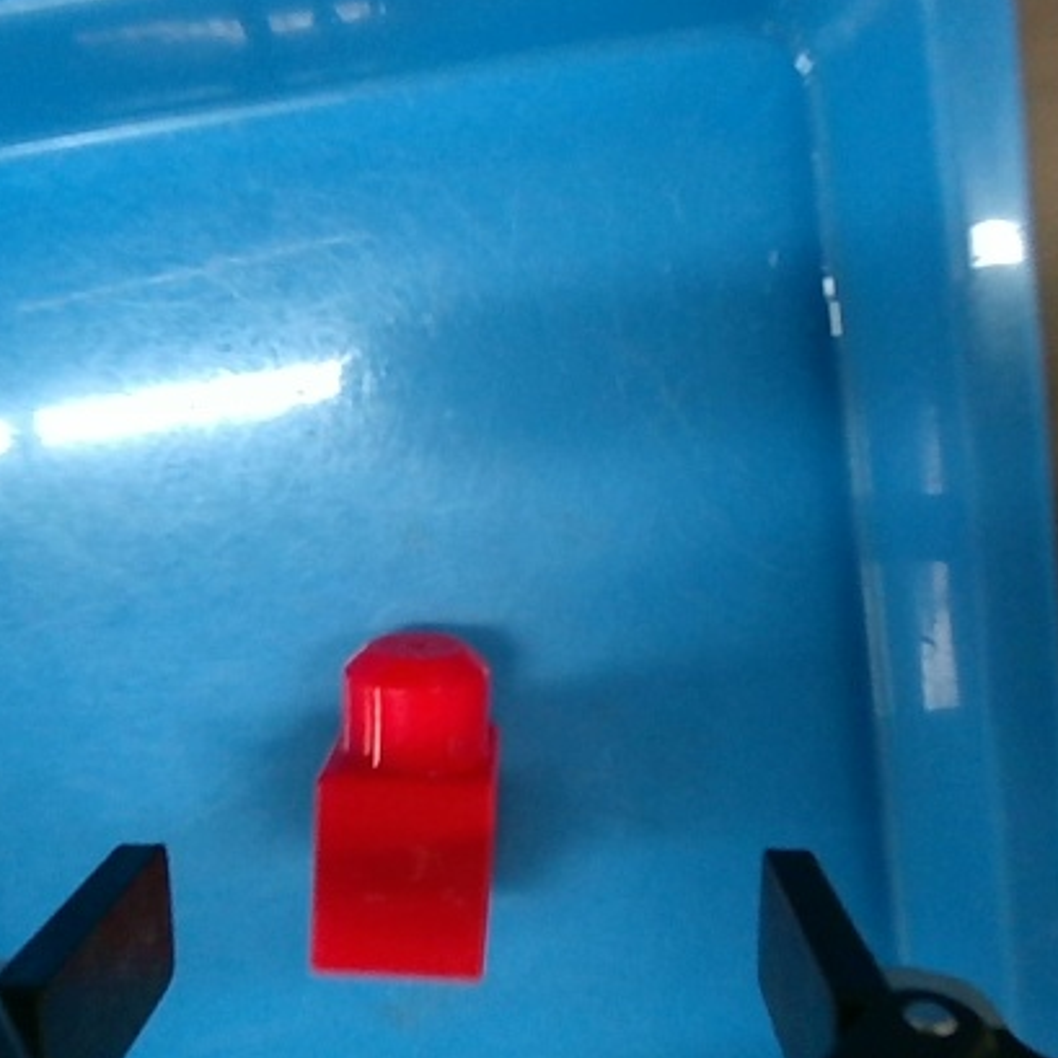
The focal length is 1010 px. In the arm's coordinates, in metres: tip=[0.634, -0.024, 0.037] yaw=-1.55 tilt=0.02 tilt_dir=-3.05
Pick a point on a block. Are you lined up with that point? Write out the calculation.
Block: at (407, 808)
Spot straight below the gripper: (468, 882)
Gap right in the image: about -0.011 m
Gap up in the image: about 0.013 m
Image right, in the arm's axes = (cos(yaw), sin(yaw)) = (cos(-1.55), sin(-1.55)) = (0.021, -1.000)
Image up, in the arm's axes = (-sin(yaw), cos(yaw)) = (1.000, 0.021)
Move = gap right * image right + gap up * image up = -0.011 * (0.021, -1.000) + 0.013 * (1.000, 0.021) = (0.013, 0.011) m
Target = tip + move = (0.634, -0.024) + (0.013, 0.011) = (0.647, -0.013) m
Distance to move = sqrt(0.013^2 + 0.011^2) = 0.017 m
Lined up (within 0.02 m)? 0.017 < 0.02, so yes
